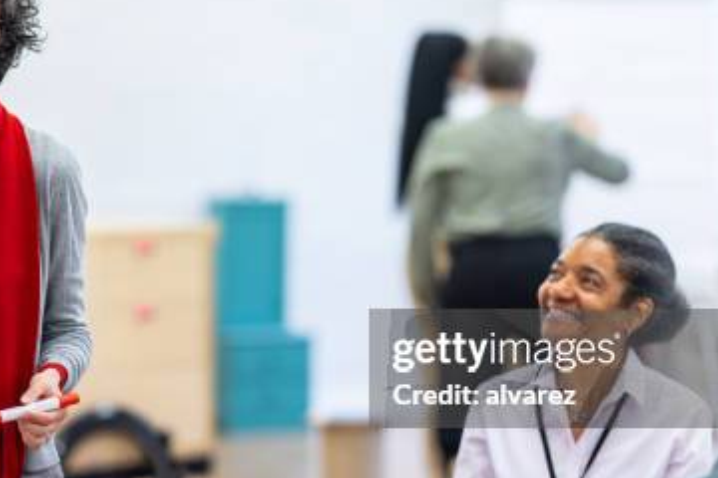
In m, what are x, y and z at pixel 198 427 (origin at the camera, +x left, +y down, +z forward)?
(0.51, 0.60, 6.11)

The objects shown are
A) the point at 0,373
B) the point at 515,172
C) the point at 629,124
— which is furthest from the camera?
the point at 629,124

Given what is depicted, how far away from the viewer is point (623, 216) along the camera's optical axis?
7.13 metres

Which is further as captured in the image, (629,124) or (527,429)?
(629,124)

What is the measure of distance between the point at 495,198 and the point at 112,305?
157cm

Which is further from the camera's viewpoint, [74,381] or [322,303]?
[322,303]

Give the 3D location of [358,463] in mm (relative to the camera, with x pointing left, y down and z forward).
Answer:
(3, 620, 5337)

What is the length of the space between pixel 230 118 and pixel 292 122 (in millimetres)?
271

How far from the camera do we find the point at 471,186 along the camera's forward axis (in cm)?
508

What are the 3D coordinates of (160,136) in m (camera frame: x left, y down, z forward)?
(0.80, -0.42, 7.77)

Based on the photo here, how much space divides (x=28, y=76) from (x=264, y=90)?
1.02 meters

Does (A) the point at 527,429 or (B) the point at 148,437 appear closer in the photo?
(A) the point at 527,429

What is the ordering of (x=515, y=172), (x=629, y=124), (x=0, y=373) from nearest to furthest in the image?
(x=0, y=373)
(x=515, y=172)
(x=629, y=124)

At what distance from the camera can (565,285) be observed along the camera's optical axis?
248 centimetres

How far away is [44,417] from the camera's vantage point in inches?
85.1

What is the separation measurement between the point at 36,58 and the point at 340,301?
5.58 ft

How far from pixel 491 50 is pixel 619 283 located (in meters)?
2.68

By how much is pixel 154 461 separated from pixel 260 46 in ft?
9.74

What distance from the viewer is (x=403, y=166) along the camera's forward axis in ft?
19.4

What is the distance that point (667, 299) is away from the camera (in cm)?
252

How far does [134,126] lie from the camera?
25.3 feet

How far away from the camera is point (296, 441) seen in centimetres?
763

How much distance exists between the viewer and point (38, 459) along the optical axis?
2.25 meters
